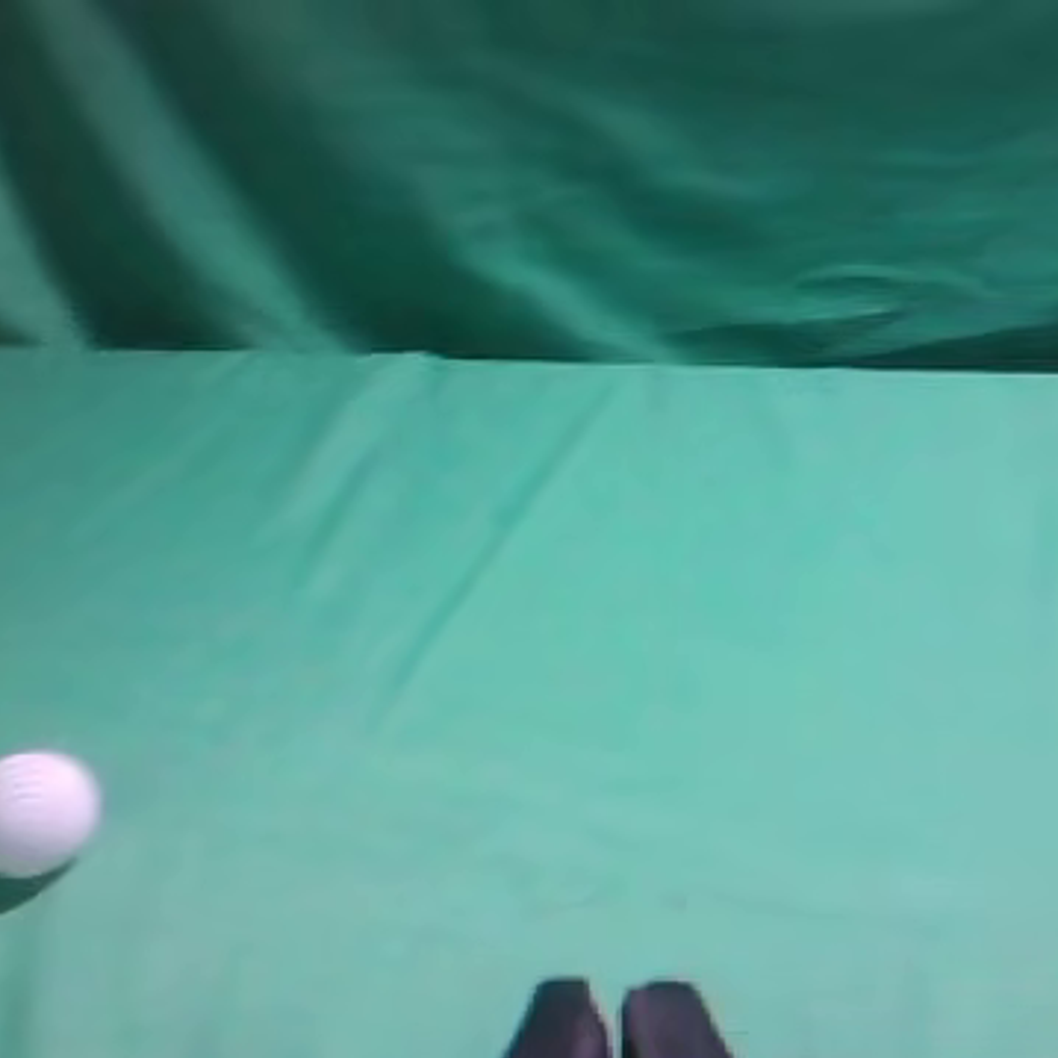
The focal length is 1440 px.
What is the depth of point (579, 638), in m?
0.552
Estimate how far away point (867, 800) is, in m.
0.457
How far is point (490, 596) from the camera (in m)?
0.584
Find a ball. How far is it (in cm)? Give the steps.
Position in the image: (33, 797)
Opposite edges: (35, 752), (35, 873)
Size in pixels = 873 - 752 = 121 px
True size ≈ 3.9 cm
Distance = focal length · true size / size in pixels = 1440 · 3.9 / 121 = 46.4 cm
